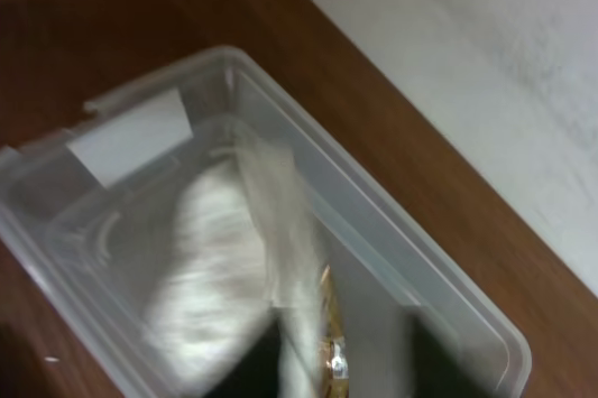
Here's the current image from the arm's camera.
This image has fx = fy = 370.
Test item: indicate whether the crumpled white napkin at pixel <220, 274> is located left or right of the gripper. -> Left
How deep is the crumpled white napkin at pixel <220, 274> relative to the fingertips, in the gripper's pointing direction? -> 160 mm
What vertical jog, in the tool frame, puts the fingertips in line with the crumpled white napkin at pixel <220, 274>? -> Down 108 mm
